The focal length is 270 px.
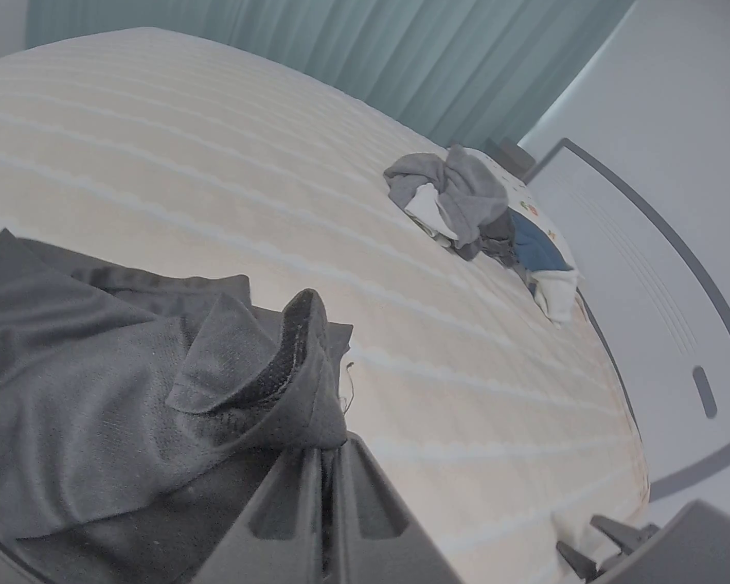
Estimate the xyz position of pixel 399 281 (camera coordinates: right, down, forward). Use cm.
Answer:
(4.1, -1.2, 31.4)

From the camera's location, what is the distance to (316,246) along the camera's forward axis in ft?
0.89

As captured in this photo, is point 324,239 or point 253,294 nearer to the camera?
point 253,294

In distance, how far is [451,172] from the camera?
452 millimetres

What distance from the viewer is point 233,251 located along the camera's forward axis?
21.1 centimetres

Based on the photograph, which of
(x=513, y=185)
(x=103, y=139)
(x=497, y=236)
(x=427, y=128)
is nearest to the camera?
(x=103, y=139)

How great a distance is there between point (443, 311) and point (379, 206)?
0.18m

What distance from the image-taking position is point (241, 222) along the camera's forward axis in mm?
235

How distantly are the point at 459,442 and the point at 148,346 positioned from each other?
0.26 m

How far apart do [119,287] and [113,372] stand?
0.06 meters

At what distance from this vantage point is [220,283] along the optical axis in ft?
0.58

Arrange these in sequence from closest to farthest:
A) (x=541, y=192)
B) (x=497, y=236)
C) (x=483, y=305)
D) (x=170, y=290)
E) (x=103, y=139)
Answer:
(x=170, y=290) → (x=103, y=139) → (x=483, y=305) → (x=497, y=236) → (x=541, y=192)

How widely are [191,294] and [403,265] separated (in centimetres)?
24.7

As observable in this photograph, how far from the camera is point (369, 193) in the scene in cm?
41.0

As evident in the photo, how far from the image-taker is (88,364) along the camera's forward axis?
0.307 ft

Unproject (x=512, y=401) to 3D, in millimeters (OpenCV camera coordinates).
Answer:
(189, 134, 306)

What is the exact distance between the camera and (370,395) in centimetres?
20.4

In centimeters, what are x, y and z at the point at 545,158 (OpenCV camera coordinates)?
(96.8, -69.6, 120.4)

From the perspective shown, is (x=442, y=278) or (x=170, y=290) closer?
(x=170, y=290)

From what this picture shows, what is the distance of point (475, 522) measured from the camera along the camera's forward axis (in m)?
0.18

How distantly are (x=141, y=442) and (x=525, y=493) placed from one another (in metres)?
0.35

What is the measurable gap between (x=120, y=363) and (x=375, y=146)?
0.66 meters

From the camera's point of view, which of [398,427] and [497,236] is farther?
[497,236]
